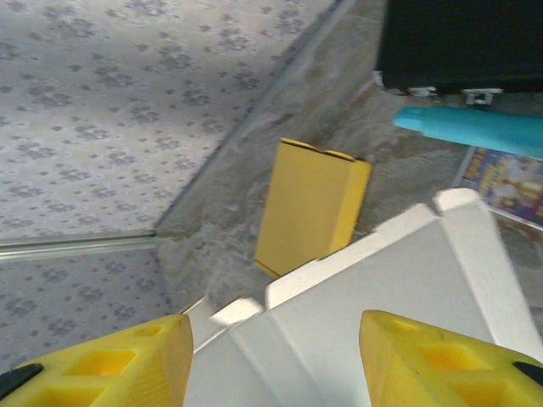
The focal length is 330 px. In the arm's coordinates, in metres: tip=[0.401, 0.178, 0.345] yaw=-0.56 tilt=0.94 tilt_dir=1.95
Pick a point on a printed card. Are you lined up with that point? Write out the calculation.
Printed card: pixel (509, 182)
Spot straight below the gripper: (481, 263)
Gap right in the picture ≈ -0.007 m (measured in the arm's xy plane; from this camera angle, the point appears right of the landing spot)
Gap up in the picture ≈ 0.063 m
Picture right, in the arm's axes = (cos(yaw), sin(yaw)) = (cos(-0.56), sin(-0.56)) = (0.847, -0.531)
Picture up, in the arm's axes = (-sin(yaw), cos(yaw)) = (0.531, 0.847)
Move = gap right × picture right + gap up × picture up = -0.007 × (0.847, -0.531) + 0.063 × (0.531, 0.847) = (0.028, 0.057) m
Goal = tip + move = (0.401, 0.178) + (0.028, 0.057) = (0.429, 0.235) m
Distance to move = √(0.028² + 0.057²) = 0.064 m
Lined up (within 0.02 m)? 0.064 ≥ 0.02, so no
